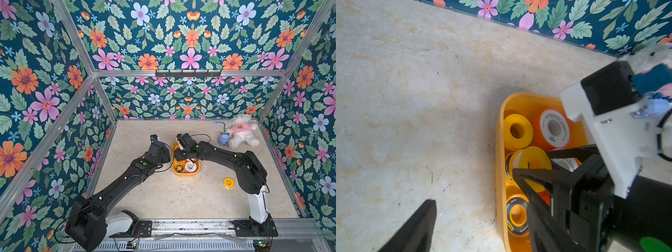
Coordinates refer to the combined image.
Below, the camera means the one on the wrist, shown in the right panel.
the plain yellow roll seen at (536, 156) horizontal side vs hand:
Right
the plain yellow roll seen at (536, 156) forward offset from the jaw tips along the gripper's pointing direction:
97 mm
